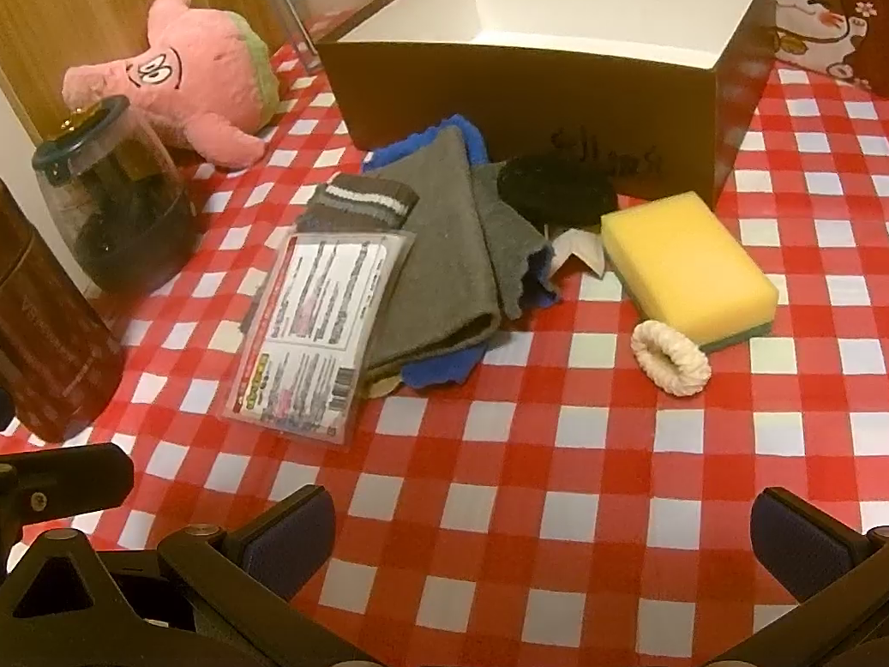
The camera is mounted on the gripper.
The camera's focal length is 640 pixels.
Q1. If a portrait-mode effect kept the foreground crisp and blurred the background, which of the pink plush toy @ (203, 83) or the white scrunchie @ (665, 354) would end up sharper?
(A) the white scrunchie
(B) the pink plush toy
A1. A

Q2. When rendering a z-buffer whose values increase with distance from the camera, which has the larger value, the pink plush toy @ (203, 83) or the white scrunchie @ (665, 354)?
(A) the white scrunchie
(B) the pink plush toy
A2. B

Q3. Measuring distance in pixels from the image's bottom edge, which of the pink plush toy @ (203, 83) or the brown canister @ (27, 351) is farther?
(A) the pink plush toy
(B) the brown canister
A3. A

Q4. Once the picture is rotated 180 degrees, which would have the larger top-origin y pixel value, the pink plush toy @ (203, 83) or the brown canister @ (27, 351)?
(A) the pink plush toy
(B) the brown canister
A4. A

Q5. Does the right side of the frame lie nearer to the box @ (627, 60) than the left side does?
(A) yes
(B) no
A5. A

